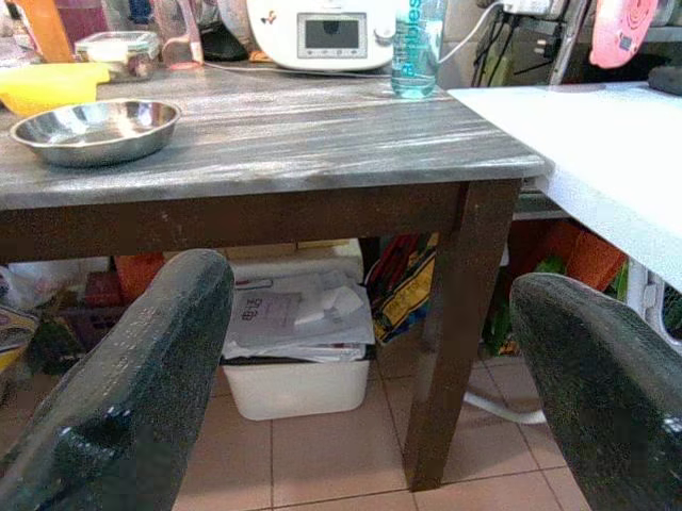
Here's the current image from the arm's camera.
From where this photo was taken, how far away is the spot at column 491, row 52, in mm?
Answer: About 947 mm
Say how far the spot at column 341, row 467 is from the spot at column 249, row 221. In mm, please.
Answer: About 671 mm
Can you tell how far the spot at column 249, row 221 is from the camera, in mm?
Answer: About 438 mm
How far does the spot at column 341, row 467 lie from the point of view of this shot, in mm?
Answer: About 901 mm
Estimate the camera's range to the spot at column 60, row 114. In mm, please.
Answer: About 473 mm
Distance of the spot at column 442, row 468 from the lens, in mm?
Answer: About 820 mm
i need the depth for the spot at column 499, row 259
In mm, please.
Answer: About 525 mm
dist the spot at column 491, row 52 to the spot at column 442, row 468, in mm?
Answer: About 870 mm
